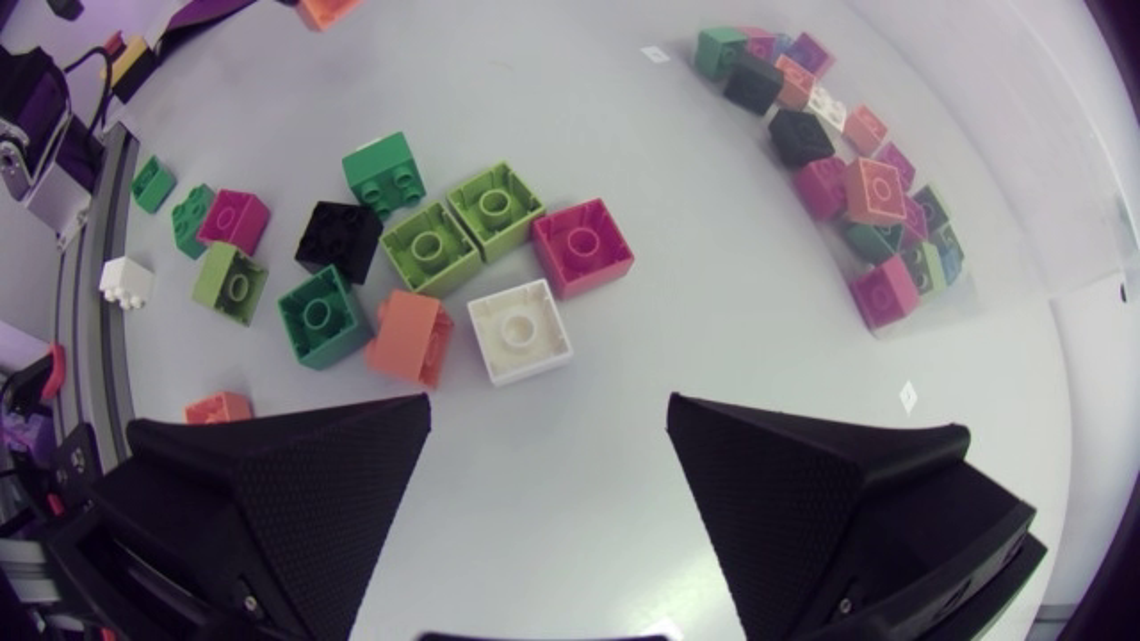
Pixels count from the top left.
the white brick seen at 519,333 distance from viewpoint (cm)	15.1
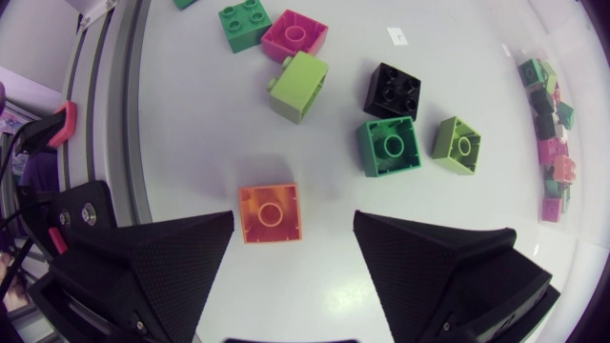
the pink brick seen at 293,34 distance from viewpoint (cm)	12.4
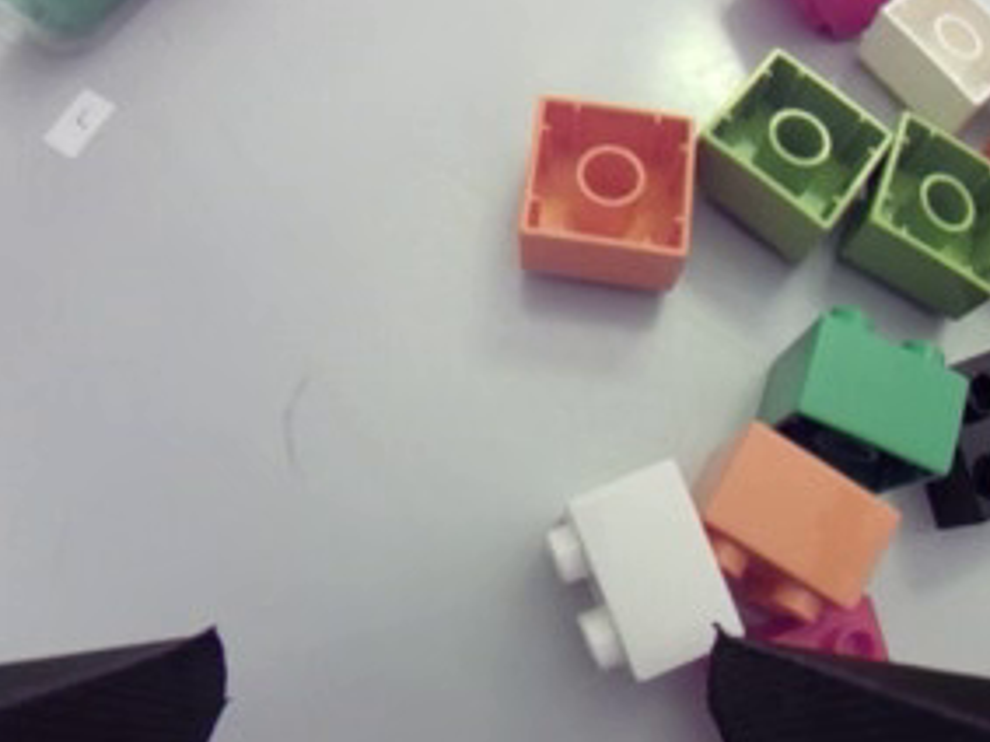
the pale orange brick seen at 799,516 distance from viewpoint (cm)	12.1
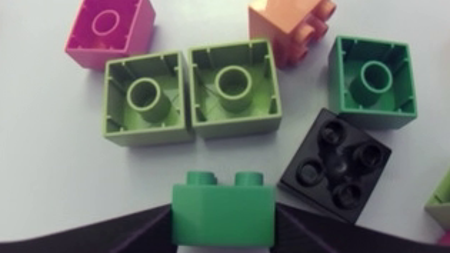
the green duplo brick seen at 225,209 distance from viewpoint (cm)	9.3
